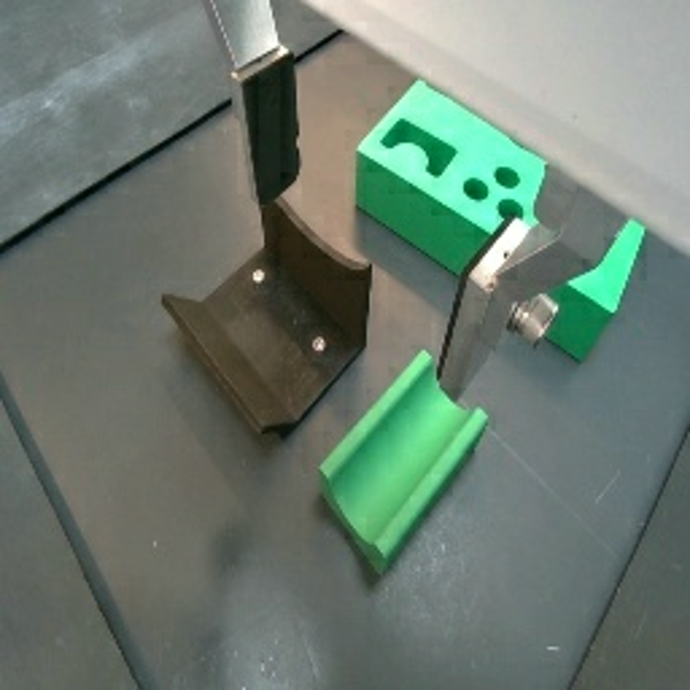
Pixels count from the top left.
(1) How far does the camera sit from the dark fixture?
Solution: 339 millimetres
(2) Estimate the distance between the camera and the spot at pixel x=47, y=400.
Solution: 322 millimetres
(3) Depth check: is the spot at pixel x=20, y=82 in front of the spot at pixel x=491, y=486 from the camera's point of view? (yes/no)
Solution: no
